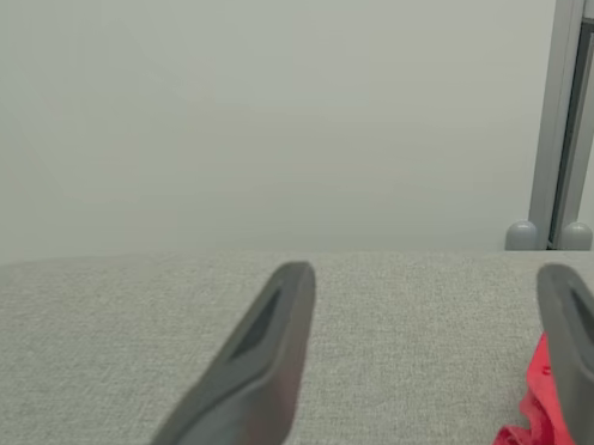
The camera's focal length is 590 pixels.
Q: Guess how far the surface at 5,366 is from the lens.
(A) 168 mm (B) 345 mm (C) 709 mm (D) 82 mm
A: B
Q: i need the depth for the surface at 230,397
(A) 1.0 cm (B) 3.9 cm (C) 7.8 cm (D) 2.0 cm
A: C
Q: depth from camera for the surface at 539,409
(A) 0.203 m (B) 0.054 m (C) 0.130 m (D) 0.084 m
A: A
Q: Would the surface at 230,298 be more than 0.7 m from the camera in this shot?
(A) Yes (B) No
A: B
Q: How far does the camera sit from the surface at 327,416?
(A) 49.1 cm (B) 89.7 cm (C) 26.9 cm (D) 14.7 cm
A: C
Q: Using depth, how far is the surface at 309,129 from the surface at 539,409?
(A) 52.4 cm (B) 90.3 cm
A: A
